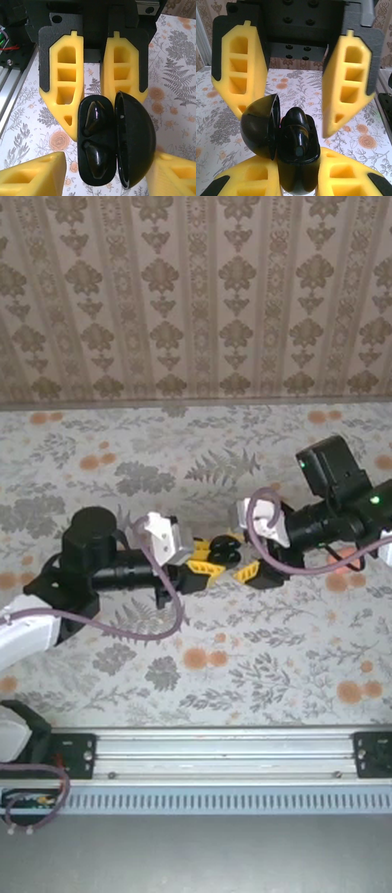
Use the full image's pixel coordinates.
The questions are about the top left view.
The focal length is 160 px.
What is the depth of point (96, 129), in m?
0.081
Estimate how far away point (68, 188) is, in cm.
27.6
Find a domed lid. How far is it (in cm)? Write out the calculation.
Location: (134, 139)
Edges: (133, 97), (138, 181)
Size in pixels = √((138 - 133)² + (181 - 97)²) = 84 px
Real size ≈ 3.8 cm
Distance from the camera = focal length × real size / size in pixels = 160 × 3.8 / 84 = 7.2 cm
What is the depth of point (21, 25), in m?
0.368
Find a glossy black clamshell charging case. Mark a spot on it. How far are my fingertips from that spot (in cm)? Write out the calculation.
Where the fingertips would meet: pixel (104, 158), depth ≈ 9.3 cm
Glossy black clamshell charging case: pixel (95, 181), depth ≈ 8.0 cm
Forward = object depth - fingertip depth = 8.0 - 9.3 = -1.3 cm
Right of the fingertips ≈ -0.5 cm
Down from the fingertips ≈ 0.6 cm
Total distance = √(forward² + right² + down²) = √((-1.3)² + (-0.5)² + 0.6²) = 1.5 cm
